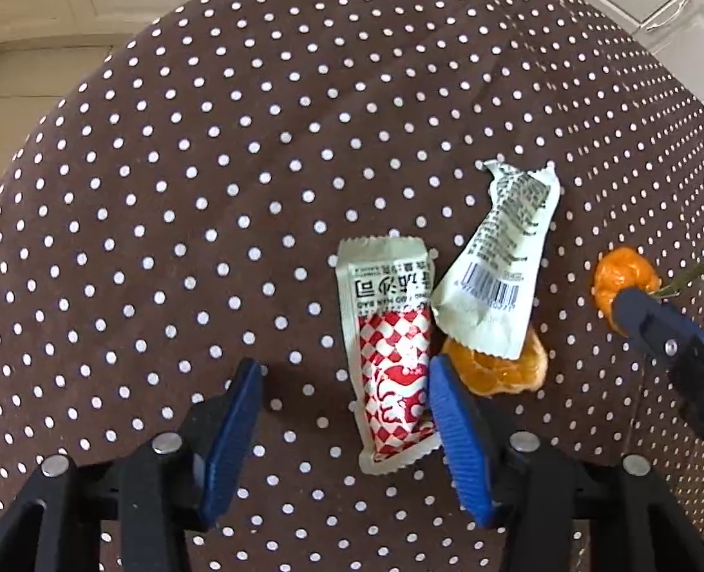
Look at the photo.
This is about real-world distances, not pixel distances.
| the spot at pixel x=250, y=533 / the spot at pixel x=475, y=359 distance | 97 mm |
| camera-to-spot at pixel x=250, y=533 distance | 113 mm |
| the spot at pixel x=393, y=36 distance from lens | 143 mm |
| the spot at pixel x=475, y=359 distance from viewpoint | 128 mm |
